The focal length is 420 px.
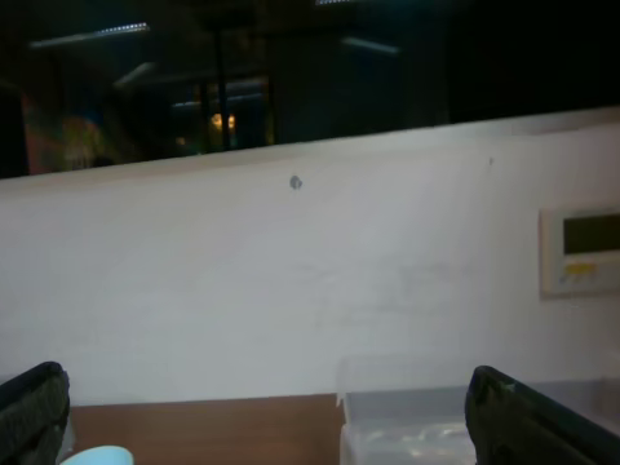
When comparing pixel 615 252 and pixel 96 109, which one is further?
pixel 96 109

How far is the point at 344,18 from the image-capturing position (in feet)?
2.367

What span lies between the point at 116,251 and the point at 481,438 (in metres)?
0.632

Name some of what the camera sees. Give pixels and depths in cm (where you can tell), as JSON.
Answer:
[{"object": "clear tub", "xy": [438, 426]}, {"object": "wall thermostat", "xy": [592, 248], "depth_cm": 61.8}]

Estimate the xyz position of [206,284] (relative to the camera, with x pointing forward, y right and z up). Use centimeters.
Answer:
(63.3, -16.1, -8.1)

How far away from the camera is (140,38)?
28.90 inches

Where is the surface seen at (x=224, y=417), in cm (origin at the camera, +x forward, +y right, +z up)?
(61.2, -12.8, -27.6)

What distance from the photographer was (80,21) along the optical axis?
2.416 feet

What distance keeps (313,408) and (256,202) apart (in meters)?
0.318

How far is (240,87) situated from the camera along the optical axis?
2.371 ft

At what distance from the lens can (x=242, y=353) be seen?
647mm

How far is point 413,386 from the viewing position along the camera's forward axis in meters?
0.656

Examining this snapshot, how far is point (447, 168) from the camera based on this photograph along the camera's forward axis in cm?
61.3

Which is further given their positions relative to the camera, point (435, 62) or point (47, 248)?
point (435, 62)

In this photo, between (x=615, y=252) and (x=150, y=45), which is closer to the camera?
(x=615, y=252)

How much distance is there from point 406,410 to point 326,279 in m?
0.213

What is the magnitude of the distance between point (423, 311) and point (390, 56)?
16.93 inches

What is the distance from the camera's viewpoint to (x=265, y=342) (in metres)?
0.645
